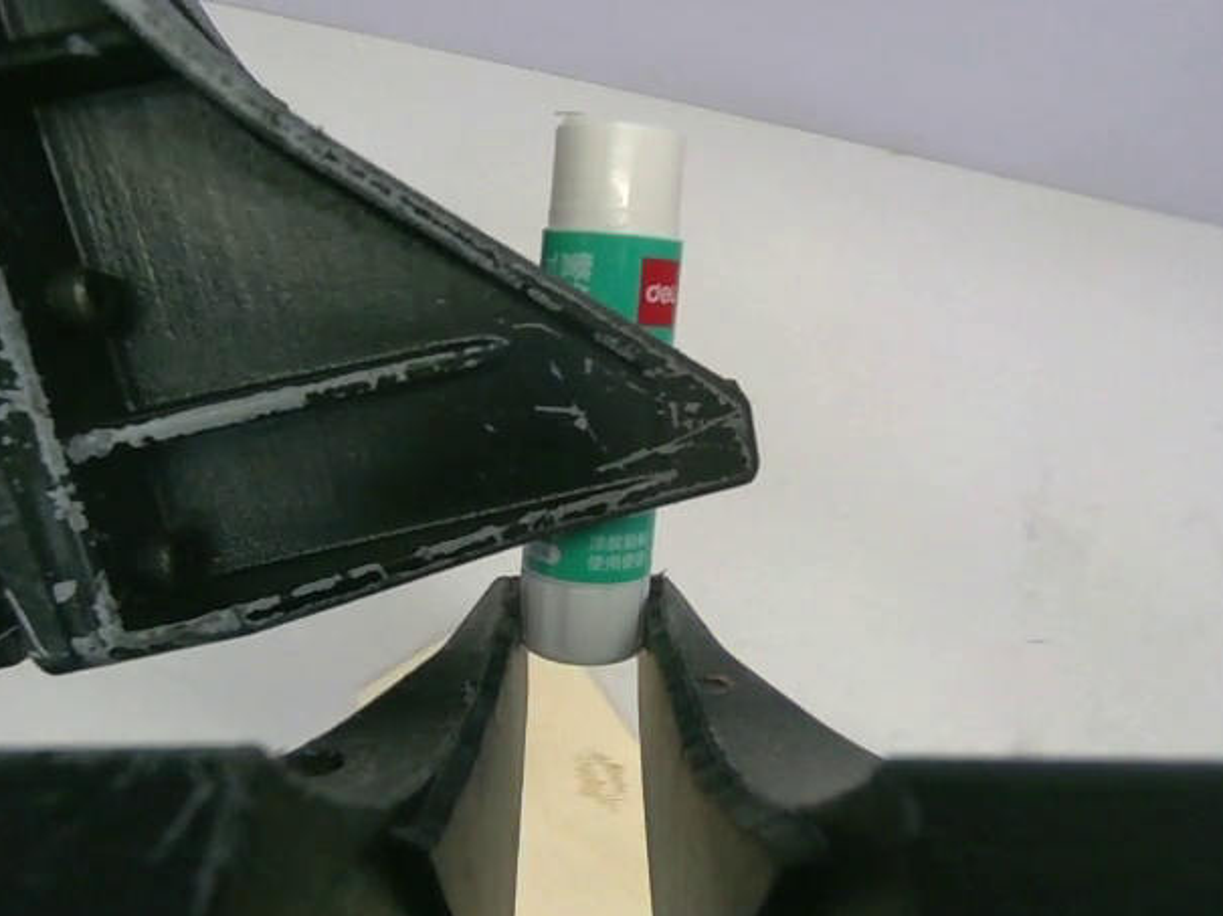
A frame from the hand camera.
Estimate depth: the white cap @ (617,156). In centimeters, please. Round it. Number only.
11
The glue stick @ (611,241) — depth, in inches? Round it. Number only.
4
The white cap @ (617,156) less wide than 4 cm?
yes
